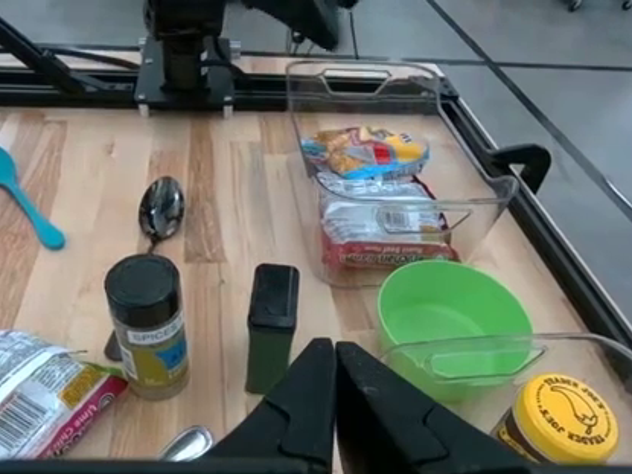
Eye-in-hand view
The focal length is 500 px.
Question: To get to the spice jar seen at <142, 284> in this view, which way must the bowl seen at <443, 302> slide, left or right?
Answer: left

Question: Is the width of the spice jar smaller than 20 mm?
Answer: no

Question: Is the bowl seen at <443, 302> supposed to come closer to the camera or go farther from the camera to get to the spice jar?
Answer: closer

